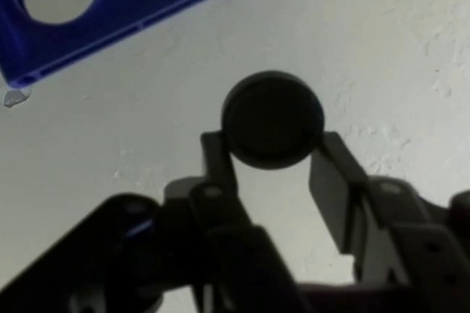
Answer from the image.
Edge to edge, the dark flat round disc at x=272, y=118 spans 3.2 cm.
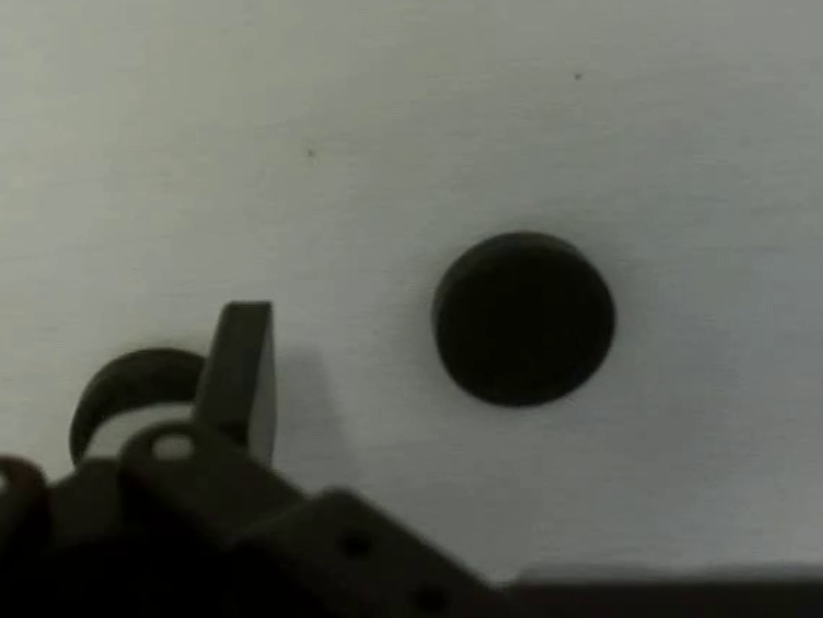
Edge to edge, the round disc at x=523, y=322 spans 3.1 cm.
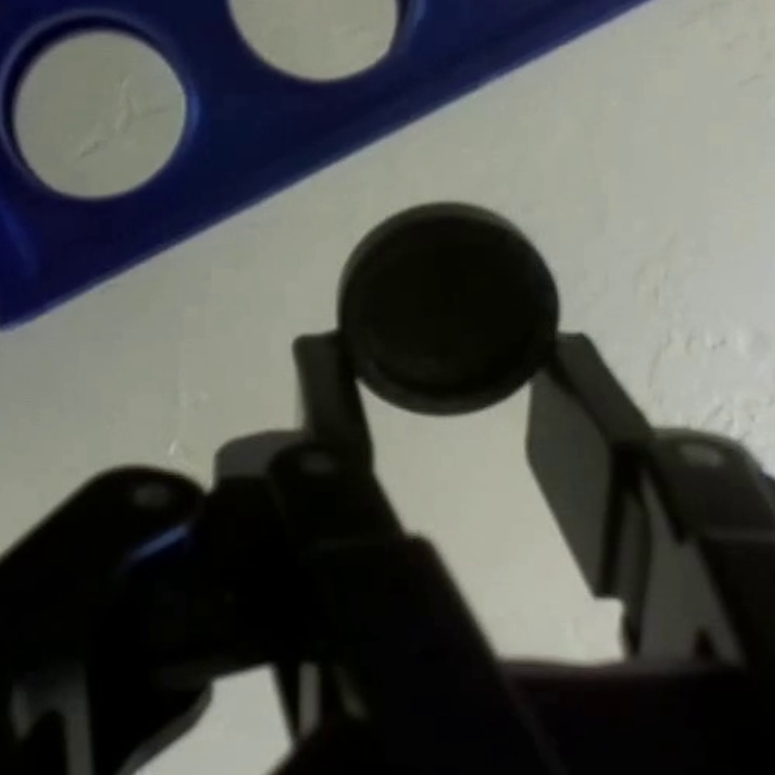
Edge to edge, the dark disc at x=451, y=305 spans 3.2 cm.
